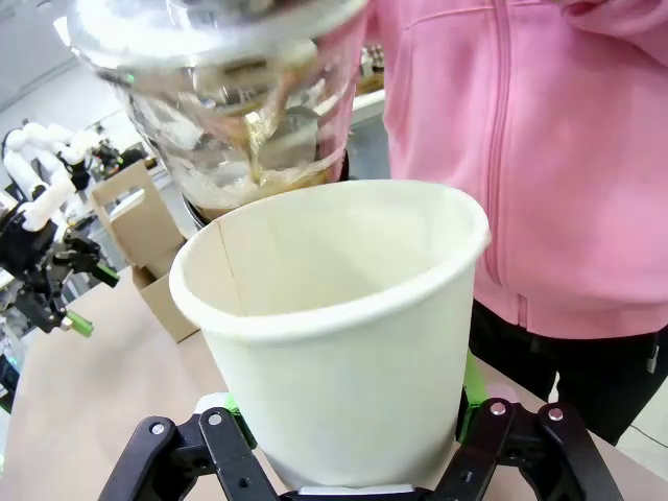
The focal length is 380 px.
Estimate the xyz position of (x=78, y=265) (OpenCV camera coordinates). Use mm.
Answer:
(-338, 8, 425)

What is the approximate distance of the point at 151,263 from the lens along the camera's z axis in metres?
0.54

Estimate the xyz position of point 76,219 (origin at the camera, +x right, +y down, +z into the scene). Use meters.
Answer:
(-1.774, -0.274, 2.193)

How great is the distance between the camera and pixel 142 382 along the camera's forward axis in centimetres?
42.6

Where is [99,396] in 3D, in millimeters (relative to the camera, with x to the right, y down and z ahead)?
(-318, 185, 423)

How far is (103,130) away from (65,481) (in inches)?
226.15

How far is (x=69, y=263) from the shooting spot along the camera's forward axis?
1.331 feet

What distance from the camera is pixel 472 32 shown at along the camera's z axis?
21.6 cm

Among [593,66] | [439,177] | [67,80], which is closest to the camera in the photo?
[593,66]

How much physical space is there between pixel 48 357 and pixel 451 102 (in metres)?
0.74

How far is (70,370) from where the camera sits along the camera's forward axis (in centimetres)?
49.3

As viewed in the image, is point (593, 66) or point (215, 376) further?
point (215, 376)

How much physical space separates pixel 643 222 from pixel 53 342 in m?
0.87

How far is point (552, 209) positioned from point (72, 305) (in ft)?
2.90

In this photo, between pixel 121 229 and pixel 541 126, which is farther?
pixel 121 229

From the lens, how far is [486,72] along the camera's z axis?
0.728ft

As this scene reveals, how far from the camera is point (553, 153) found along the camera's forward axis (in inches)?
8.24

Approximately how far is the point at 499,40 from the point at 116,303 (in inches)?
28.26

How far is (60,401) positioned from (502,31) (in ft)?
2.20

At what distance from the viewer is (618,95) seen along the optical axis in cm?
16.5

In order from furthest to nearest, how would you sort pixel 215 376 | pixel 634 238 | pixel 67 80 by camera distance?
pixel 67 80
pixel 215 376
pixel 634 238

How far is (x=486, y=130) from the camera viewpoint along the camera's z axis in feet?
0.78

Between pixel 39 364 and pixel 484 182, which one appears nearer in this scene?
pixel 484 182
